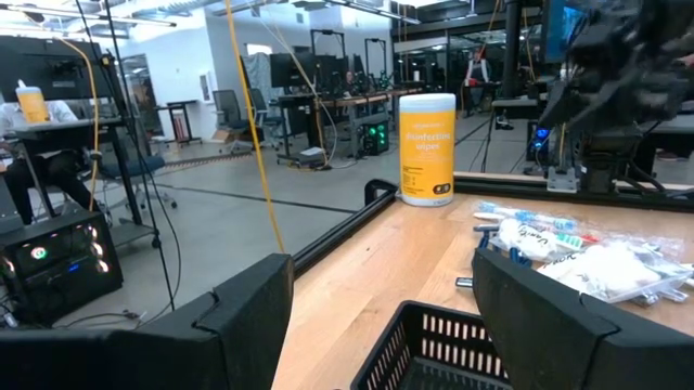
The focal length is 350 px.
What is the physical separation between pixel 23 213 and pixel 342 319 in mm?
2938

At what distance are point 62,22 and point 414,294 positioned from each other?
586.1 cm

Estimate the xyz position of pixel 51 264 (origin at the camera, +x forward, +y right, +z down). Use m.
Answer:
(1.908, -1.638, 0.365)

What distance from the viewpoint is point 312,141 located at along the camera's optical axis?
5.180 metres

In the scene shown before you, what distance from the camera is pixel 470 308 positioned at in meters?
0.387

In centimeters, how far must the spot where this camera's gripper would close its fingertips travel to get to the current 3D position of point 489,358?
23.6

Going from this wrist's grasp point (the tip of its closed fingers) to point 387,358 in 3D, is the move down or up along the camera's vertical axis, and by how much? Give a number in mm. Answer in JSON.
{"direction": "down", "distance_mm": 108}

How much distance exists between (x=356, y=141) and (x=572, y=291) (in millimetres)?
4948

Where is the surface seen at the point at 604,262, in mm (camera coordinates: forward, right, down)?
(364, 267, 67)

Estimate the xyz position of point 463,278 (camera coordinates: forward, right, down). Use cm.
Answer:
(42.9, 13.9, 9.8)

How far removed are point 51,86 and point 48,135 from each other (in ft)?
0.992

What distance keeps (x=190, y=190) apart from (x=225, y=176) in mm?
589

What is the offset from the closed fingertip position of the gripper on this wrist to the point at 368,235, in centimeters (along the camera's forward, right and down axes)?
(48.0, 2.1, 4.3)

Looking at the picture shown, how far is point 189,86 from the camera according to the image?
6199 millimetres

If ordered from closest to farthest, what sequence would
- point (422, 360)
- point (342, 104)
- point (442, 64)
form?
1. point (422, 360)
2. point (342, 104)
3. point (442, 64)

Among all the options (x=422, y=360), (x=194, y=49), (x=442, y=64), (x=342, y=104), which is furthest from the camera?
(x=194, y=49)

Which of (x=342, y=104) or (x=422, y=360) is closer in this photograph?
(x=422, y=360)

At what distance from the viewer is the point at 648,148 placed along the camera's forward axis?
1.021 meters

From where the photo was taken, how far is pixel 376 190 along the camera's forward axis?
78.7cm

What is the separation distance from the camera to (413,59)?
5.567 m

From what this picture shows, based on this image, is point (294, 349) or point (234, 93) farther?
point (234, 93)

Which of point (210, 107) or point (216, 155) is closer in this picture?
point (216, 155)

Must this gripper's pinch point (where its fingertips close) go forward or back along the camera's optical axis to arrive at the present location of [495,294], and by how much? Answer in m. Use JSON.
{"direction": "back", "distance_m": 0.018}

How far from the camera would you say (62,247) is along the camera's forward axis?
6.390 feet

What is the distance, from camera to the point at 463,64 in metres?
5.364

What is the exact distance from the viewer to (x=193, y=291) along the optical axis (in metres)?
2.079

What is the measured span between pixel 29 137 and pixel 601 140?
2774 millimetres
